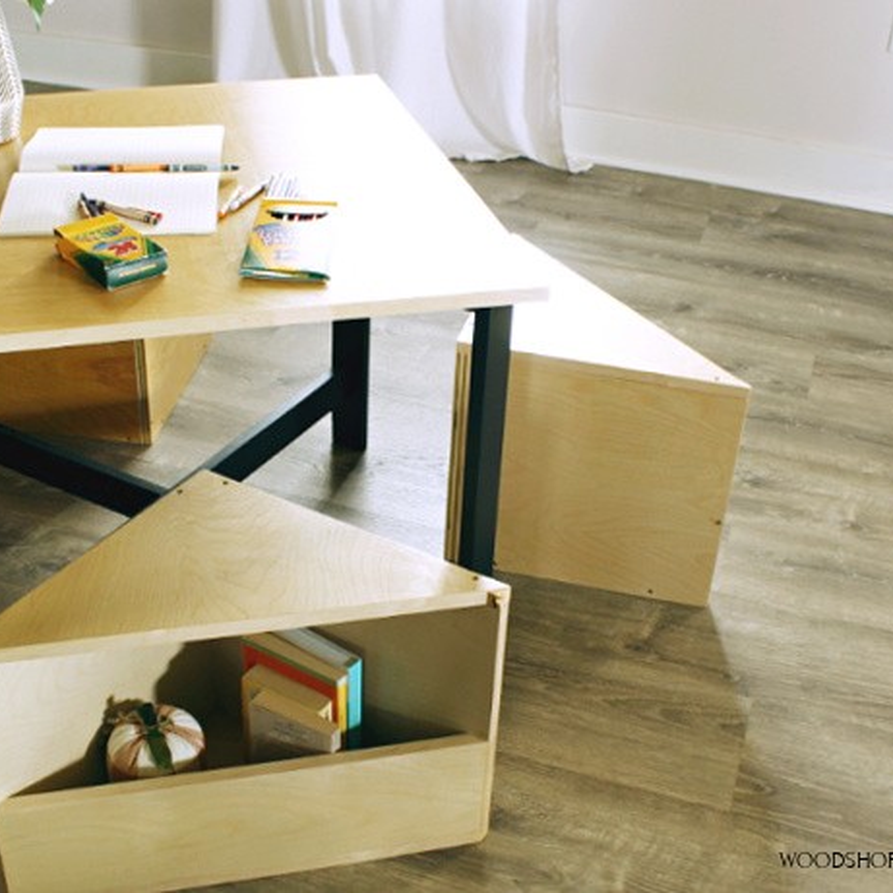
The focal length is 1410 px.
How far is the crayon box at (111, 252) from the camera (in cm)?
157.1
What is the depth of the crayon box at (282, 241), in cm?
163.1
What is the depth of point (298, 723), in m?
1.623
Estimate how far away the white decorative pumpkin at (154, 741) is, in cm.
161.9
